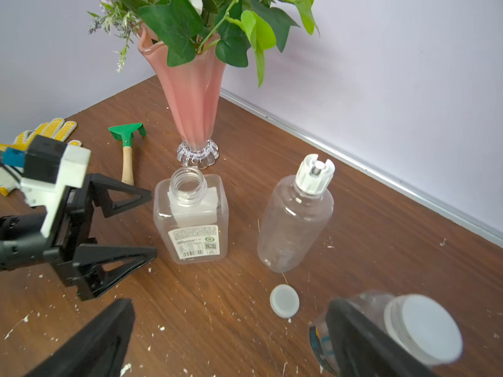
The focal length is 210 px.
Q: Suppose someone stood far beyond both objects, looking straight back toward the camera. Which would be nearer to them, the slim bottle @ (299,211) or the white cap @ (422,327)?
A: The slim bottle
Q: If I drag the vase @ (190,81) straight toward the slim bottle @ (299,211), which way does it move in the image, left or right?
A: Right
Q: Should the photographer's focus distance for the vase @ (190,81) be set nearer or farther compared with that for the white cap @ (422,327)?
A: Farther
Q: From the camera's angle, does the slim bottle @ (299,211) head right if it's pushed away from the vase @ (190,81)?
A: Yes
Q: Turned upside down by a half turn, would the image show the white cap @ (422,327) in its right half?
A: No
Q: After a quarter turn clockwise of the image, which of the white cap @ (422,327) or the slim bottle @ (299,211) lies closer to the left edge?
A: The white cap
